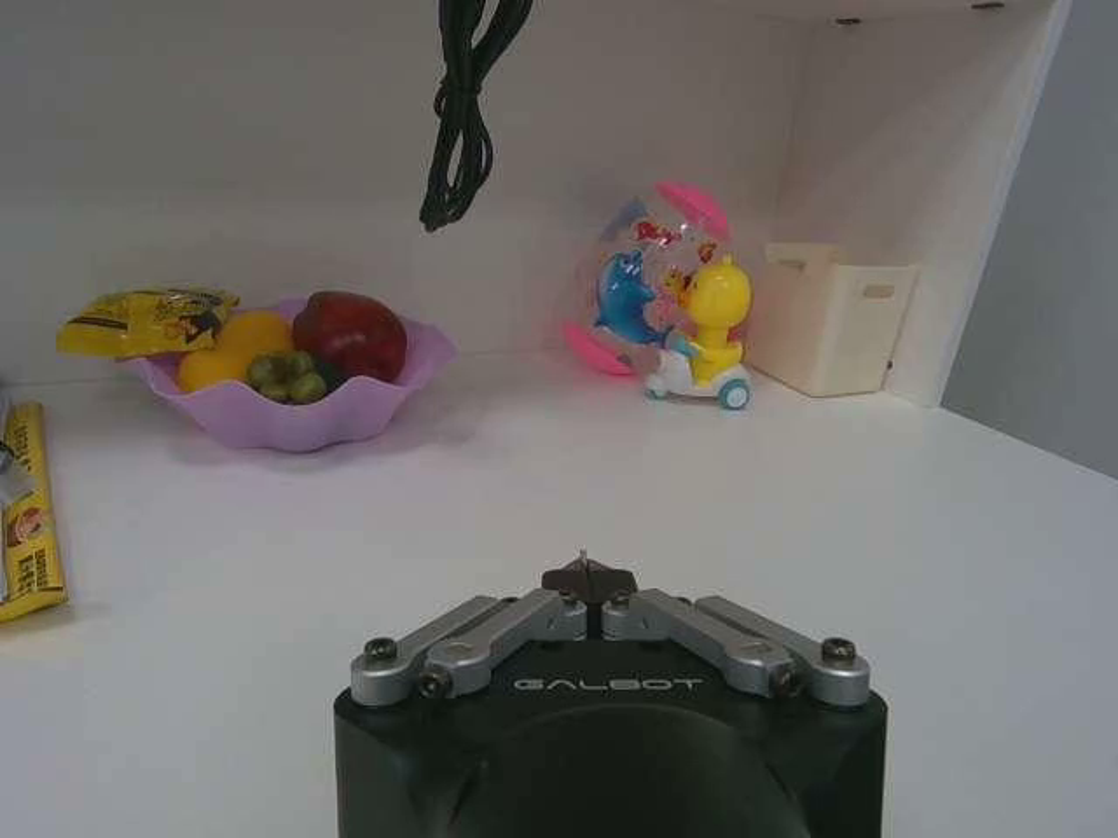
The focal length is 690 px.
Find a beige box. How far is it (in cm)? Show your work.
Pixel: (842, 320)
Endpoints: (811, 394), (843, 262)
Span in the image = √((843 - 811)² + (394 - 262)²) = 136 px
Real span ≈ 12.1 cm
Distance from the camera = focal length × real span / span in the image = 690 × 12.1 / 136 = 61.4 cm
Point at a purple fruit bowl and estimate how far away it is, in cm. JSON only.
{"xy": [290, 425], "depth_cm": 41.0}
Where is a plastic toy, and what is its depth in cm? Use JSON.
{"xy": [715, 309], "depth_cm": 55.2}
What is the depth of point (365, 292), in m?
0.602
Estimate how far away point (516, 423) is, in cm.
52.3
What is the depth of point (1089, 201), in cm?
79.3
